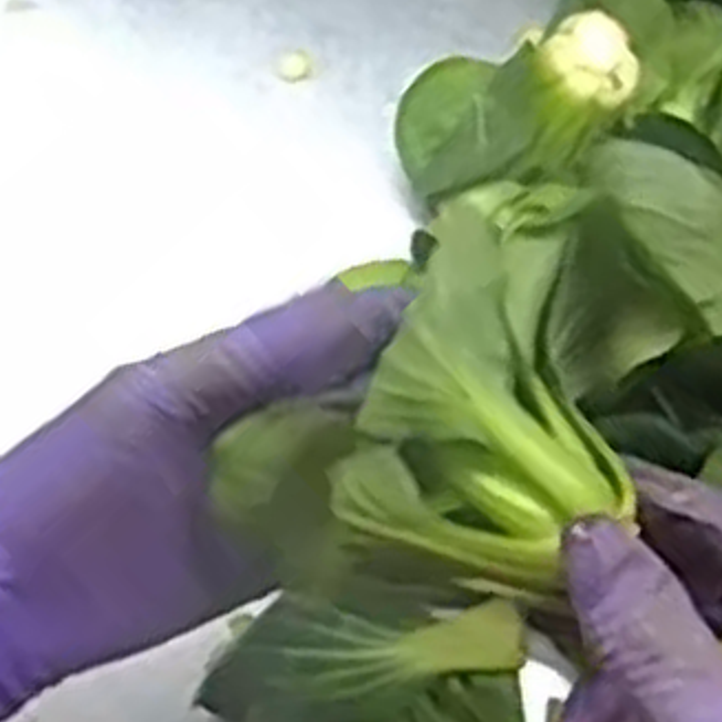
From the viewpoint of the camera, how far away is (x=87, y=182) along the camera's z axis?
0.656 meters

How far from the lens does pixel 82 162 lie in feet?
2.160

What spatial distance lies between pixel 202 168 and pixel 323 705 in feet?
0.755

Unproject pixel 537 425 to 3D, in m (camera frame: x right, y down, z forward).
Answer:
(0.041, 0.015, 0.357)

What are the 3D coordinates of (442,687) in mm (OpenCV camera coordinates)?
(30, 117, 566)

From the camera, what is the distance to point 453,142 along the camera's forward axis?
2.020ft

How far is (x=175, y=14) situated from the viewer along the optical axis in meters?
0.675

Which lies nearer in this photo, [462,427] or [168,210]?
[462,427]

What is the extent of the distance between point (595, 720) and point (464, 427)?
0.252ft

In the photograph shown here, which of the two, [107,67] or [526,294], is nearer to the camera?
[526,294]

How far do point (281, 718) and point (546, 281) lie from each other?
248 millimetres

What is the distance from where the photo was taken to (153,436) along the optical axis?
15.98 inches

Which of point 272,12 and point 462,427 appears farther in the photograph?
point 272,12

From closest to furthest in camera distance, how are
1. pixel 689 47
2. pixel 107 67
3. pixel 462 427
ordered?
pixel 462 427
pixel 689 47
pixel 107 67

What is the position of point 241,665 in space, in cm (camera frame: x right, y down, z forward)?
(-4.2, 10.8, 56.2)

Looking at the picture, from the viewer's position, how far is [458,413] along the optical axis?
0.356 m

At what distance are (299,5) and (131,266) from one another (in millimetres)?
140

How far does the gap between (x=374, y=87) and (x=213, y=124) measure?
0.234 ft

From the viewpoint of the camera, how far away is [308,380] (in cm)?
40.8

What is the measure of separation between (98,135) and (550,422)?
13.96 inches

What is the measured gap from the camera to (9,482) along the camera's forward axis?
1.367ft

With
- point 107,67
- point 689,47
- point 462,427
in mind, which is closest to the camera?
point 462,427

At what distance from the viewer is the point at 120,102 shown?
2.180 feet
